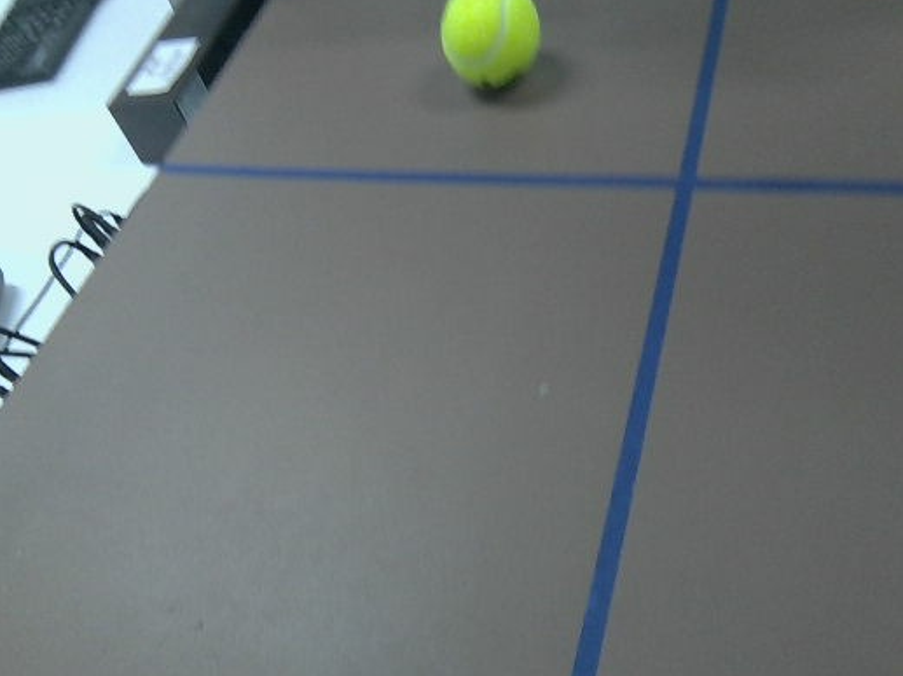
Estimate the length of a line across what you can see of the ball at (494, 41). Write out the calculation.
Physical size: about 6.7 cm
Opposite edges: (442, 41), (538, 41)
Size in pixels = 538 - 442 = 96 px
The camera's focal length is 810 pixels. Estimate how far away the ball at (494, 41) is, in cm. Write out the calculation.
Distance = focal length * physical size / size in pixels = 810 * 6.7 / 96 = 56.5 cm
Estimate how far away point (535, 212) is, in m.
0.515
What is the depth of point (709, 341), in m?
0.427
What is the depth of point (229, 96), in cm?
68.2
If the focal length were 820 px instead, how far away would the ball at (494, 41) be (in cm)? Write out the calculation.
Distance = focal length * physical size / size in pixels = 820 * 6.7 / 96 = 57.2 cm
